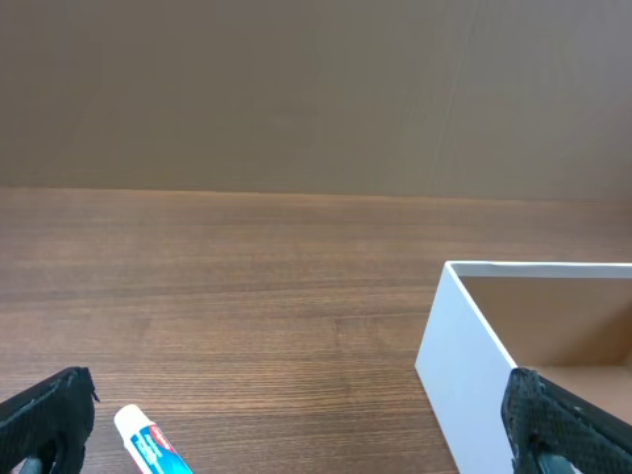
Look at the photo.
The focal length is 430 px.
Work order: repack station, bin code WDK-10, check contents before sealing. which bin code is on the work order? The bin code is WDK-10.
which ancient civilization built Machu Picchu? The Inca
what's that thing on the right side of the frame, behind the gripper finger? It's an open box, white on the outside and brown inside.
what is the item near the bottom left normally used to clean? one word Teeth
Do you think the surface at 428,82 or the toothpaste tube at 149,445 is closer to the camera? The toothpaste tube at 149,445.
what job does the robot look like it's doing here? It looks like it's about to pick up the tube, possibly to put it in the open box.
